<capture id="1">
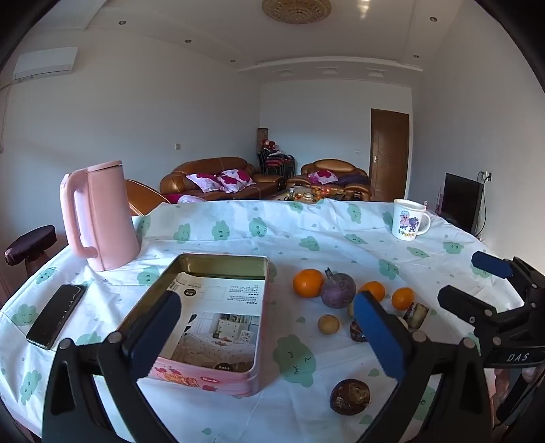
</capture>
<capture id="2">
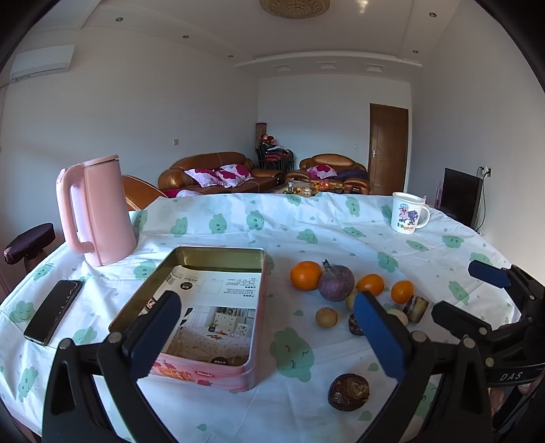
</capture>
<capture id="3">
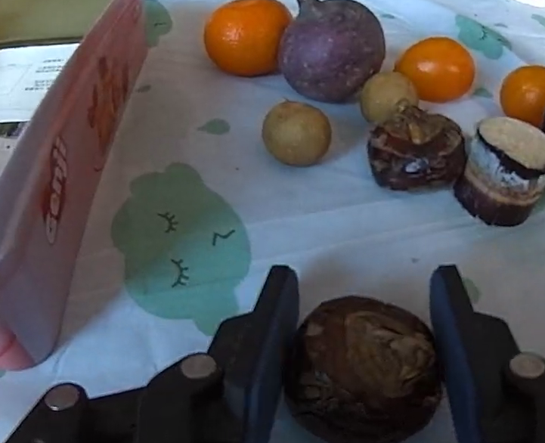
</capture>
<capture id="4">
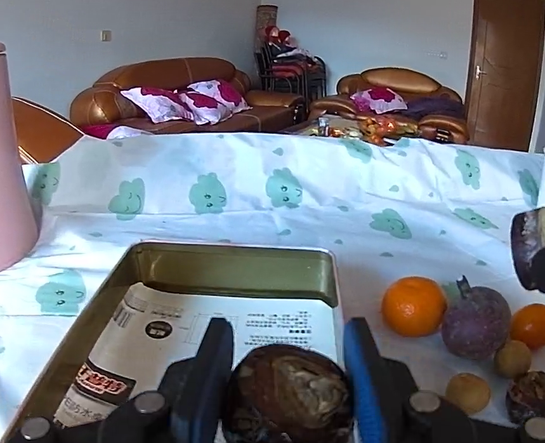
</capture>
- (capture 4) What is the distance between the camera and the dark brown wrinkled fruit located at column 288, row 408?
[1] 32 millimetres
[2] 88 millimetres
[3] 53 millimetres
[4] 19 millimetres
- 2
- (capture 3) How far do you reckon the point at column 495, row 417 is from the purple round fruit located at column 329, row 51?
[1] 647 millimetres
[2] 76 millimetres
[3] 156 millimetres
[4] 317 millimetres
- 3
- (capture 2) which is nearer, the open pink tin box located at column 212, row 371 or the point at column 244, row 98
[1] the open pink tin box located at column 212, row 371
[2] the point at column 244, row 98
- 1
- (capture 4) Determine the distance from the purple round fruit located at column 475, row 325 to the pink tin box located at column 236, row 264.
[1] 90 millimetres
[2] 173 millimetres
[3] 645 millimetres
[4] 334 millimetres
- 2
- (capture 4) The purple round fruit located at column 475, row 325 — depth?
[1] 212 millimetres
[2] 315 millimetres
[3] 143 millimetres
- 1
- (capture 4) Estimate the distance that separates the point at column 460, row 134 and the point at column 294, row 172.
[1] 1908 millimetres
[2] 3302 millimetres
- 2
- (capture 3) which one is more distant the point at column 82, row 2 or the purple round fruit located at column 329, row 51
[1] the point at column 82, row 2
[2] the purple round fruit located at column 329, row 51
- 1
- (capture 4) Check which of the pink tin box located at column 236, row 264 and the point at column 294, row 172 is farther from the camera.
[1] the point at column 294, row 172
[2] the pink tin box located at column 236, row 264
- 1
